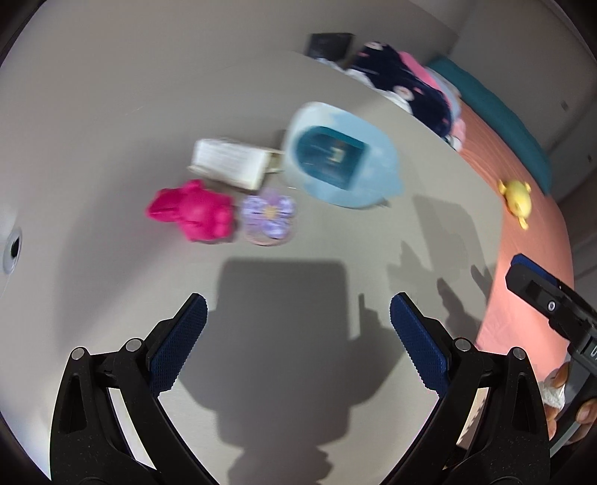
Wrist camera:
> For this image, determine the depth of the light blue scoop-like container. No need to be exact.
Approximately 174 mm
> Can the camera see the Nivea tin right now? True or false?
False
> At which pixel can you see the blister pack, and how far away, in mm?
I can't tell, because I don't see any blister pack.
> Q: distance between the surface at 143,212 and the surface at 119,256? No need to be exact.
Approximately 42 mm
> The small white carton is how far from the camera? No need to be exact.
Approximately 178 mm
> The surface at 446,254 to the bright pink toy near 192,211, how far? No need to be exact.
Approximately 228 mm
